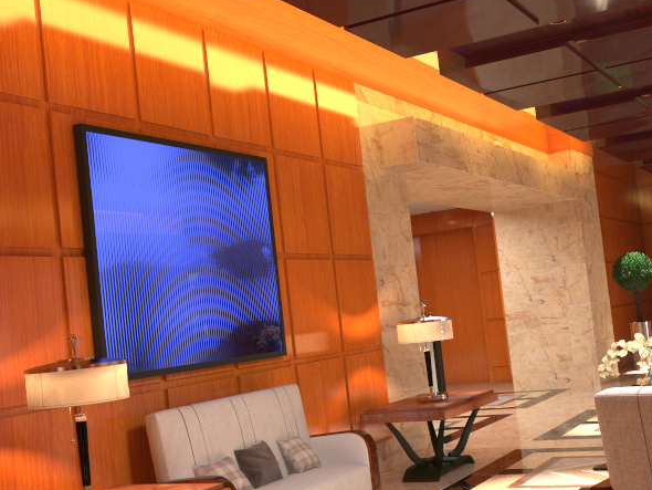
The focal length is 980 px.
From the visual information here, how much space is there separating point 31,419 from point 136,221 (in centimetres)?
139

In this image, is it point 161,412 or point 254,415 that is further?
point 254,415

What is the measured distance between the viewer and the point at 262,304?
688cm

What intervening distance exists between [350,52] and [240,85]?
6.93 ft

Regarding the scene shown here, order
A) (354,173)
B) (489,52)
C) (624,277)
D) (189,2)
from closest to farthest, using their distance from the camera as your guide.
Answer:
1. (189,2)
2. (489,52)
3. (354,173)
4. (624,277)

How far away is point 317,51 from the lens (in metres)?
8.36

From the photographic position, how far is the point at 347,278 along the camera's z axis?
8.24m

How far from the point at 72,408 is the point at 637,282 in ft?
42.1

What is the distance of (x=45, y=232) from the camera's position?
5153 millimetres

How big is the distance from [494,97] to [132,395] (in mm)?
5171

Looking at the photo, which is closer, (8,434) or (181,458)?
(8,434)

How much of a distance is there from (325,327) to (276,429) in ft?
5.13

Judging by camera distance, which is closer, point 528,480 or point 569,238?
point 528,480

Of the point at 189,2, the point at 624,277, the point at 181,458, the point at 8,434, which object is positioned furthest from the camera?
the point at 624,277

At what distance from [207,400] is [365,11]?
106 inches

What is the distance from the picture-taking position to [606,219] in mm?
17734

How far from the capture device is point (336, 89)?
28.0ft

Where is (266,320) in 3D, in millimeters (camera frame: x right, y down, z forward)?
(-419, 532, 6908)

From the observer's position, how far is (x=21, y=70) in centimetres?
516

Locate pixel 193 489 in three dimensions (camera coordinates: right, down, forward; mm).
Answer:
(-640, 1183, 4702)

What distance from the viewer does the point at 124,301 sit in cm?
556

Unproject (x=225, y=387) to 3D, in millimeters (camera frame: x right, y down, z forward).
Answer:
(-662, 943, 6441)

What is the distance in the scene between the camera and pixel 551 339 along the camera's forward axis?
14731 millimetres
